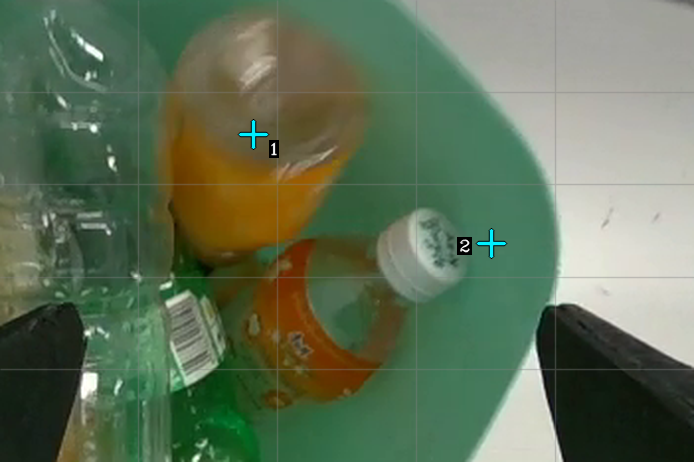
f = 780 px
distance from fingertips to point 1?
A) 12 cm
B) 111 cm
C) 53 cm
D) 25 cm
A) 12 cm
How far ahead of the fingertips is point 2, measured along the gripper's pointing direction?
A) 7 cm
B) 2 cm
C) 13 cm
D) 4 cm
A) 7 cm
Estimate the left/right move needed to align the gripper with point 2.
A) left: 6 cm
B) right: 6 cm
B) right: 6 cm
